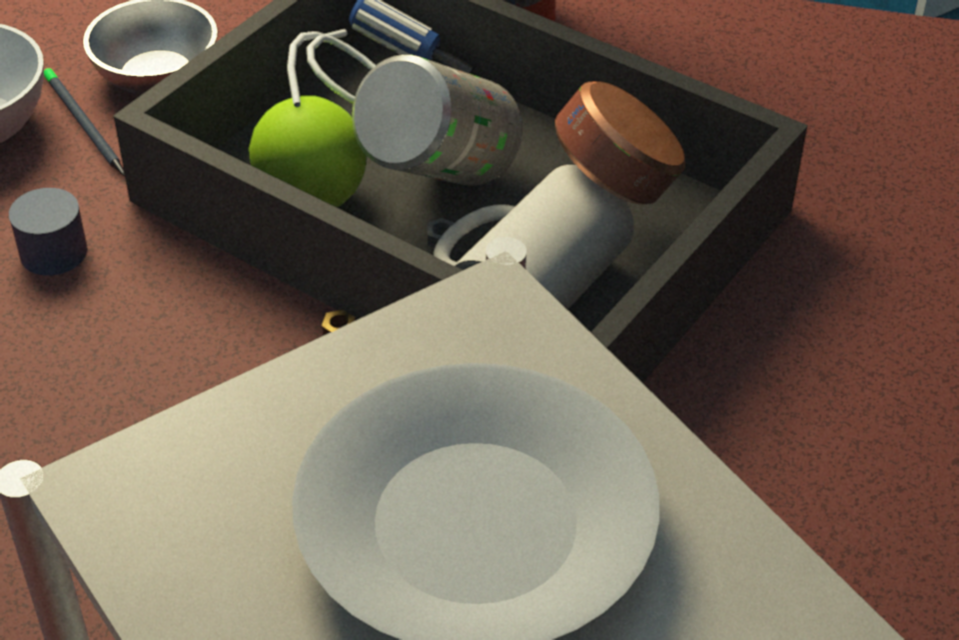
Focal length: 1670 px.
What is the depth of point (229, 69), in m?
1.172
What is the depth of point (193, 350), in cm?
106.2
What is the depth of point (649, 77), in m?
1.147
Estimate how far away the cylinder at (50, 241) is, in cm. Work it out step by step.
Real size ≈ 5.7 cm
Endpoints: (39, 189), (57, 273)
Apparent size = √((57 - 39)² + (273 - 189)²) = 86 px
Distance from the camera = focal length · real size / apparent size = 1670 · 5.7 / 86 = 110.7 cm
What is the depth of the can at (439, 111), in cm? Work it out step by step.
Real size ≈ 7.1 cm
Endpoints: (423, 175), (450, 68)
Apparent size = √((450 - 423)² + (175 - 68)²) = 110 px
Distance from the camera = focal length · real size / apparent size = 1670 · 7.1 / 110 = 107.8 cm
